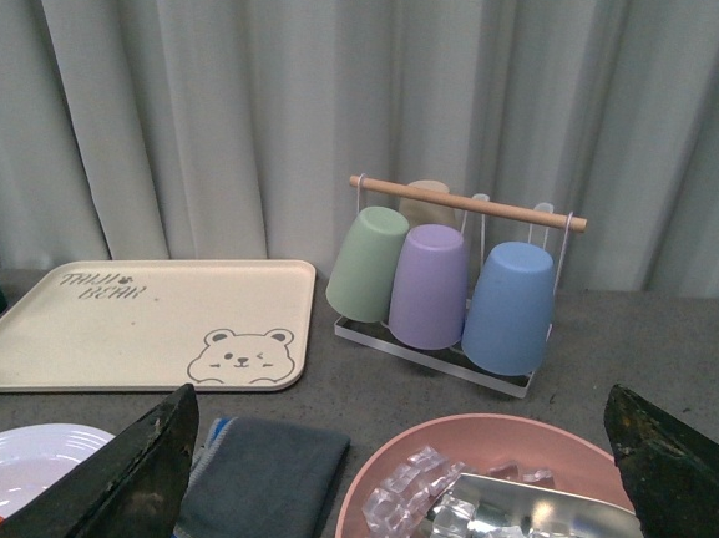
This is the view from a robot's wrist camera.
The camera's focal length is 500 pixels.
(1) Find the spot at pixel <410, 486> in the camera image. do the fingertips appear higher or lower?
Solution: Higher.
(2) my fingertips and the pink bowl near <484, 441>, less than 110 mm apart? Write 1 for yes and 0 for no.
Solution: 0
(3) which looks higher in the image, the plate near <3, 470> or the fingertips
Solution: The fingertips.
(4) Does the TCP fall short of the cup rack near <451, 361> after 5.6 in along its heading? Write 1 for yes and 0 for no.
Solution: 1
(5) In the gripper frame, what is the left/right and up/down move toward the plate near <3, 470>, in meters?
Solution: Left 0.290 m, then down 0.258 m.
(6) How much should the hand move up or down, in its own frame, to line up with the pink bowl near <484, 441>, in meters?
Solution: Down 0.198 m.
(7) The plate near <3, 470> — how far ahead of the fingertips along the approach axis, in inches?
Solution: About 7.6 in.
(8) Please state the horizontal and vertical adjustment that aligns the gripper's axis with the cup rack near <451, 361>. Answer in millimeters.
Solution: Right 97 mm, then down 259 mm.
